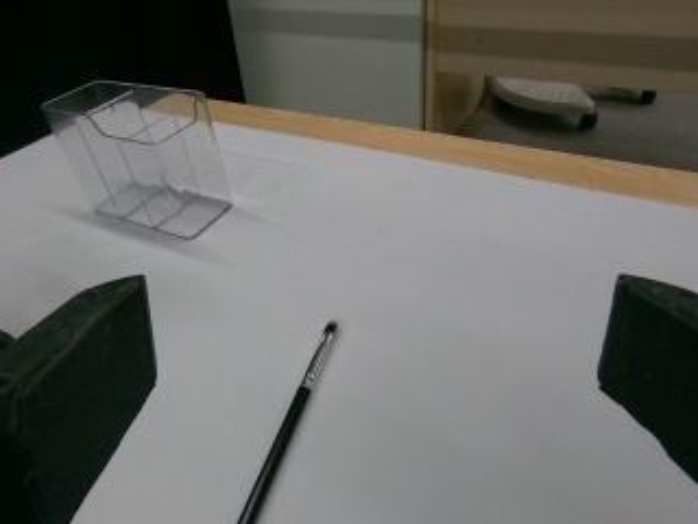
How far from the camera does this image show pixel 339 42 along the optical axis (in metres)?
1.526

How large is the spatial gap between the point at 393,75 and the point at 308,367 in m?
1.416

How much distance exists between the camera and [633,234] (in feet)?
1.126

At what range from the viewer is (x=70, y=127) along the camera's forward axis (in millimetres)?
360

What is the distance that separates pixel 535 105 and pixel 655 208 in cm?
156.1

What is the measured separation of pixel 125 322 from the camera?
0.251ft

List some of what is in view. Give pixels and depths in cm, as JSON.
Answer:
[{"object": "organiser", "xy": [142, 158], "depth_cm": 33.8}, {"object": "dark brush", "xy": [293, 420], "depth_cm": 24.5}]

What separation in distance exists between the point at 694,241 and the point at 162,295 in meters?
0.372

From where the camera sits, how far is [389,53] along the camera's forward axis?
1477mm

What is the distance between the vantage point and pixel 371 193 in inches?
16.35

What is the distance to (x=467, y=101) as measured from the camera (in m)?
1.851

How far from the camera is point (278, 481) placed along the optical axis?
0.735 feet

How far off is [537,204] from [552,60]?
112.5 cm

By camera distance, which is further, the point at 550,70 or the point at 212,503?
the point at 550,70

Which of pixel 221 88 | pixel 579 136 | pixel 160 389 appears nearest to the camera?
pixel 160 389

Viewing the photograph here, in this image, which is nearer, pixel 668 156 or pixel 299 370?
pixel 299 370

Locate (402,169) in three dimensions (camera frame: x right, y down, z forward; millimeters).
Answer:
(49, -86, 442)

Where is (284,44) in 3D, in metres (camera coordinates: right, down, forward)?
(-0.221, -0.742, 1.609)
